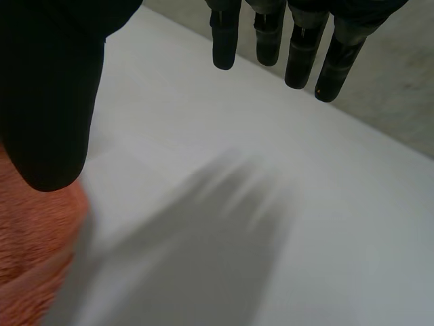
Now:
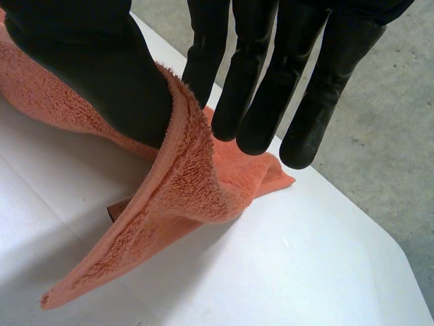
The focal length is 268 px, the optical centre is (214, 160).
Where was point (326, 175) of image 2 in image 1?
[381, 129]
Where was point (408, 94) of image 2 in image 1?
out of view
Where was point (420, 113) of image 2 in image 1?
out of view
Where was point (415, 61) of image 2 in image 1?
out of view
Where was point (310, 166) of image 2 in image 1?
[362, 122]
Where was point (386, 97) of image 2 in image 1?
out of view
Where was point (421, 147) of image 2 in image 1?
out of view
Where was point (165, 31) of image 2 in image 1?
[197, 26]
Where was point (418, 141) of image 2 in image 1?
out of view
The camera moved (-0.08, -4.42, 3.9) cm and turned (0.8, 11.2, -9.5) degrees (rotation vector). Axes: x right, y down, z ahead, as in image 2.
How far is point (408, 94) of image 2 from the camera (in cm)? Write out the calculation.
Match in image 1: out of view, so can't triangulate
Depth by eye ≈ 52.9 cm
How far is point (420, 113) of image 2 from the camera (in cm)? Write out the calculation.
Match in image 1: out of view, so can't triangulate
Depth by eye ≈ 52.9 cm
